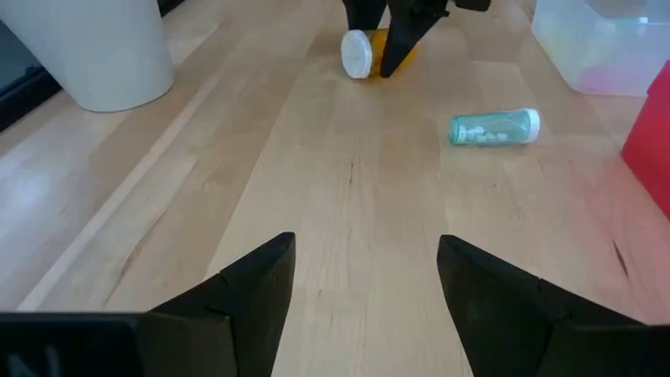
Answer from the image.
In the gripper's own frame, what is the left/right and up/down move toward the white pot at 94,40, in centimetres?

Left: 20.8cm and up: 7.8cm

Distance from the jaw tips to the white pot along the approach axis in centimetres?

19.9cm

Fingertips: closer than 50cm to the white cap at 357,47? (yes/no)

Yes

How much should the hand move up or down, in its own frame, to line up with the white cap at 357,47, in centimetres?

Up: 7.5cm

